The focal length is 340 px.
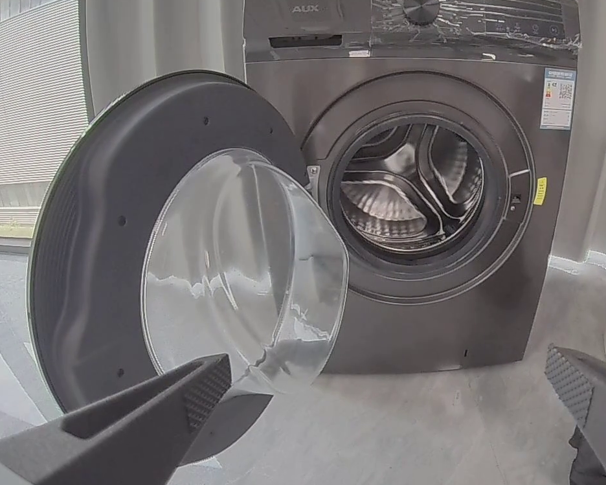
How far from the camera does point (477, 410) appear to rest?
66.3cm

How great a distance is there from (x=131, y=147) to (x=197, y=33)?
0.824 metres

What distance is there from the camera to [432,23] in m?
0.425

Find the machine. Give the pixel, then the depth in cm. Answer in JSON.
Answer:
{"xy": [408, 170], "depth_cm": 83.8}

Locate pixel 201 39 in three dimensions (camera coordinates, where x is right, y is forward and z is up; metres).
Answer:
(-0.319, 0.868, 0.566)

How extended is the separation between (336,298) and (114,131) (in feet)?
1.103

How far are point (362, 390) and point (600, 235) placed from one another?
109.7 centimetres

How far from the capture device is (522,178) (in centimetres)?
52.2

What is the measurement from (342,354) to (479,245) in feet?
1.326

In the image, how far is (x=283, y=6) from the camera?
462 millimetres

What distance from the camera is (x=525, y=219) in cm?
55.4

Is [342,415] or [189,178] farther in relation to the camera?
[342,415]

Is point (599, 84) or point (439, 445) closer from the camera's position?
point (439, 445)

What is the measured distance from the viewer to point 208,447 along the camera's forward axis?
14.58 inches

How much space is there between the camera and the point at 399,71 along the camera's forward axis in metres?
0.479

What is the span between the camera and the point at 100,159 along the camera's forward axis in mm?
234

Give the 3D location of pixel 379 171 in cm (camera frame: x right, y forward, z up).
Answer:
(19.7, 85.6, 18.6)

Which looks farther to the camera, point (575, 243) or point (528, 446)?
point (575, 243)
